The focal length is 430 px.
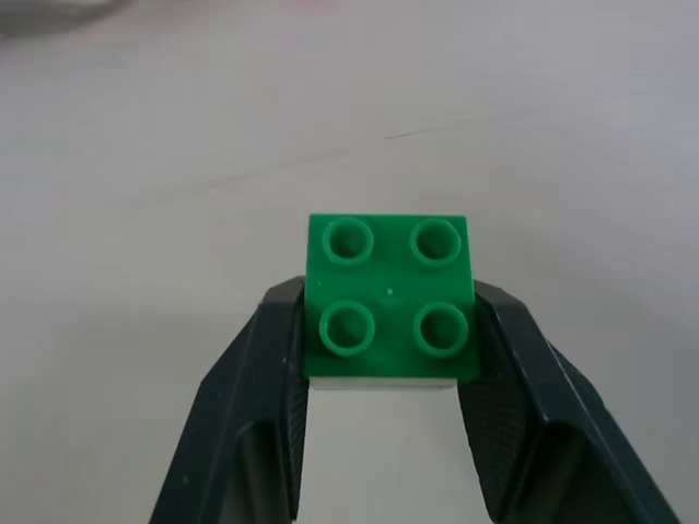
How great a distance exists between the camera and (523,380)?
0.062 metres

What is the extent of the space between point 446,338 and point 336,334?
20 millimetres

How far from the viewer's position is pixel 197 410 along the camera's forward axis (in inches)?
2.41

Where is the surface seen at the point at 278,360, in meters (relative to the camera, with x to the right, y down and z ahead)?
(-0.011, 0.015, 0.065)

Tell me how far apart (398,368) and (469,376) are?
12mm

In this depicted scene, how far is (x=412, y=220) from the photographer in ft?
0.281

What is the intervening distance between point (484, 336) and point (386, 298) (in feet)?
0.061

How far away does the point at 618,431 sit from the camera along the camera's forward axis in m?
0.060

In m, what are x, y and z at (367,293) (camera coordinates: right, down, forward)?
(0.003, 0.006, 0.081)

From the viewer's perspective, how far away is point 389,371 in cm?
7.6

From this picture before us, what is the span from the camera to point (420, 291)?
81 mm

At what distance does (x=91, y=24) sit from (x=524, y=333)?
32.1 centimetres

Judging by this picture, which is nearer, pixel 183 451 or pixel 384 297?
pixel 183 451

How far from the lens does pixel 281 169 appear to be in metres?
0.209

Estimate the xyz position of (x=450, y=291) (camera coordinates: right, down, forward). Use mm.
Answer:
(19, 6, 81)

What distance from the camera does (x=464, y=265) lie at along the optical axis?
83mm

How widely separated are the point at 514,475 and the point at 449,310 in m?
0.028

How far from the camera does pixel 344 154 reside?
216mm

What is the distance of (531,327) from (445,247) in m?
0.022
